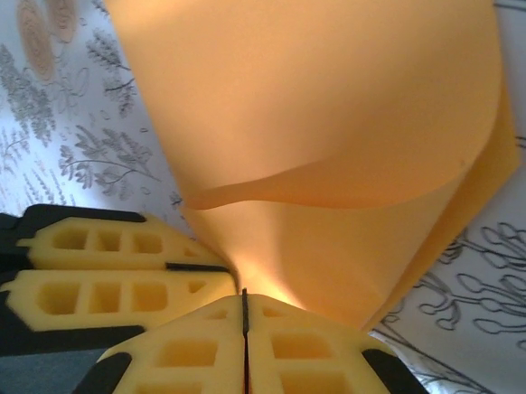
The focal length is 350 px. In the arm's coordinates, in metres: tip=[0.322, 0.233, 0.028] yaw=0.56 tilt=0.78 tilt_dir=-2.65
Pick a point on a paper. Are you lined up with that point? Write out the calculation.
Paper: pixel (311, 96)
Where the gripper would land if lowered straight down: (276, 288)
Offset right in the picture: about 0.007 m
Offset up in the picture: about 0.055 m
Picture right, in the arm's axes = (cos(yaw), sin(yaw)) = (cos(0.56), sin(0.56)) = (0.847, 0.531)
Picture up, in the arm's axes = (-sin(yaw), cos(yaw)) = (-0.531, 0.847)
Move = offset right * picture right + offset up * picture up = 0.007 * (0.847, 0.531) + 0.055 * (-0.531, 0.847) = (-0.023, 0.050) m
Goal = tip + move = (0.322, 0.233) + (-0.023, 0.050) = (0.299, 0.283) m
Distance to move = sqrt((-0.023)^2 + 0.050^2) = 0.055 m
Lined up (within 0.02 m)? 0.055 >= 0.02, so no
